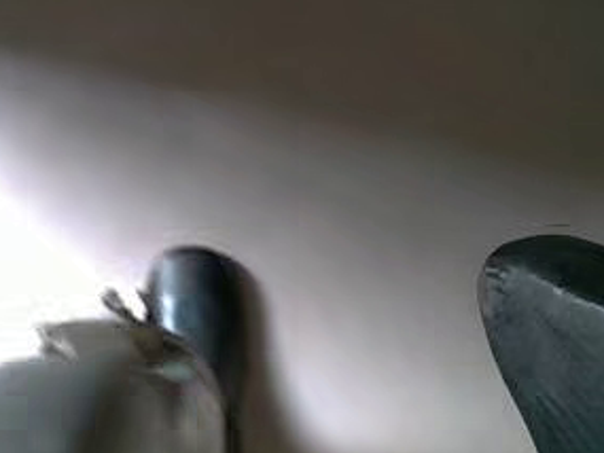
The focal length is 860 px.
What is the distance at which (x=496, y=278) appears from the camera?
0.105 m

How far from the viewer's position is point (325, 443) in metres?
0.634

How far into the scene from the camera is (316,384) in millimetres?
632

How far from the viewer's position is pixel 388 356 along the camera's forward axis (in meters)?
0.637

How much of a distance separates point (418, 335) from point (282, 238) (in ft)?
0.391

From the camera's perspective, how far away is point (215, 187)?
2.041 ft

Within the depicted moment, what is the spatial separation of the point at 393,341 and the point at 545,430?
0.546 m

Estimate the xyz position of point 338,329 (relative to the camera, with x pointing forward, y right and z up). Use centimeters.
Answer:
(63.3, 2.4, -7.4)

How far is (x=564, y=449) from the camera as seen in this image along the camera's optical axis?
0.304 ft

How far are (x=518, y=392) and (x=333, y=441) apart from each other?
1.794 ft

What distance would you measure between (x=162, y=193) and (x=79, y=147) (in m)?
0.070

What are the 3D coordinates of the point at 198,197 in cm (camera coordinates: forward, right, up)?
(62.1, -7.6, 2.1)

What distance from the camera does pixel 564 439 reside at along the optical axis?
0.303 feet

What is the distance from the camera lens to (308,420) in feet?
2.074

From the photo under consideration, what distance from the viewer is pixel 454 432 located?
642mm

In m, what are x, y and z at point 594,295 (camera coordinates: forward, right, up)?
(0.086, 0.027, -0.006)

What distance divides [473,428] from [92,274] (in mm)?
295
